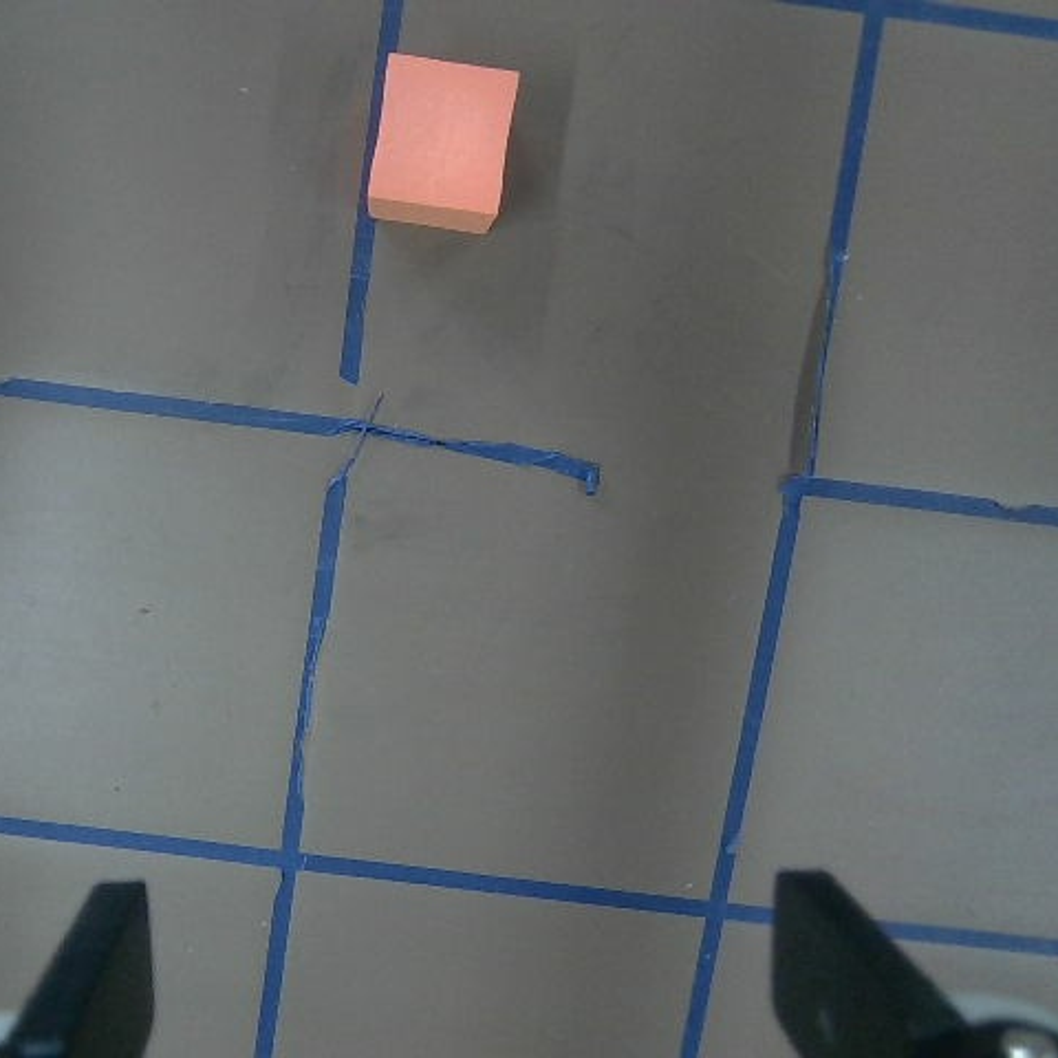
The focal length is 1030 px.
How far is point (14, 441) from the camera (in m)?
0.539
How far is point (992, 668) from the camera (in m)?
0.551
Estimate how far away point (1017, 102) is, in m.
0.510
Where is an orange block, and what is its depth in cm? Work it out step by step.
Location: (446, 115)
Edge pixels: (430, 226), (454, 63)
Size in the image = √((454 − 430)² + (226 − 63)²) = 165 px
Actual size ≈ 7.3 cm
Distance from the camera = focal length × actual size / size in the image = 1030 × 7.3 / 165 = 45.6 cm
